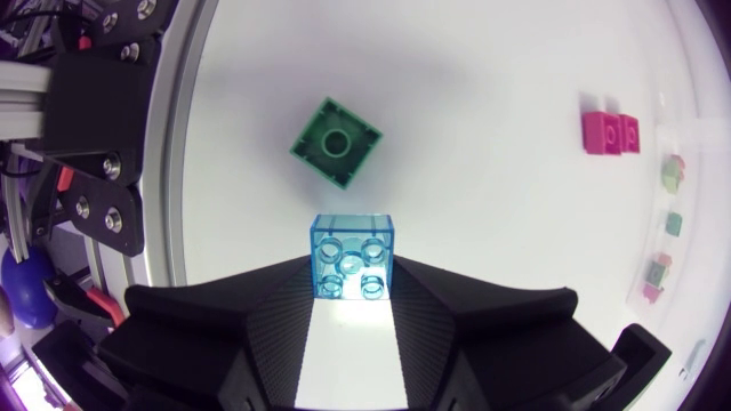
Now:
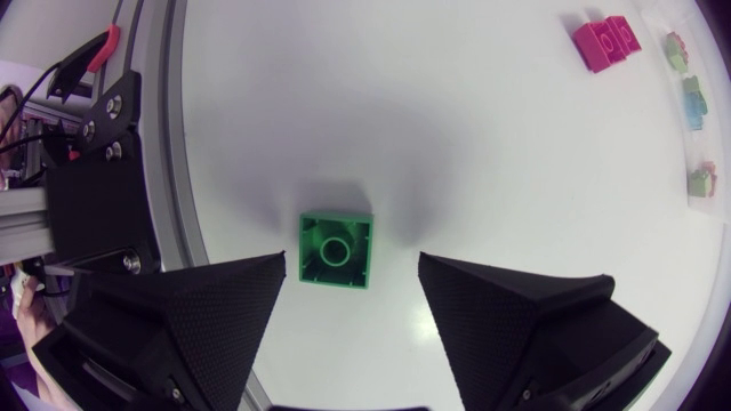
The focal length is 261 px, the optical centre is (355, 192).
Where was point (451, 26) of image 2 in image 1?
[480, 61]
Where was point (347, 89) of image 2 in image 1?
[368, 77]
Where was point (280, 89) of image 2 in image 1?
[308, 52]
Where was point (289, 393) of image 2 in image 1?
hidden
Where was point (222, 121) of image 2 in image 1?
[242, 59]
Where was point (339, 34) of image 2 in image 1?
[381, 26]
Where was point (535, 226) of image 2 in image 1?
[479, 255]
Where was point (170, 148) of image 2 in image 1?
[184, 67]
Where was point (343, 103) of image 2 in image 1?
[359, 88]
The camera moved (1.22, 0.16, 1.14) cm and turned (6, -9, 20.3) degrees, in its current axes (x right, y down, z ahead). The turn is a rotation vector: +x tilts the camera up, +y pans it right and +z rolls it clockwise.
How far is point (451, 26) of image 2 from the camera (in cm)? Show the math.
Same point in image 1: (480, 61)
Lens distortion: too large to triangulate
Depth by eye ≈ 12.0 cm
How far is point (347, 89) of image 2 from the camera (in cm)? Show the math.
Same point in image 1: (368, 77)
Lens distortion: too large to triangulate
Depth by eye ≈ 12.8 cm
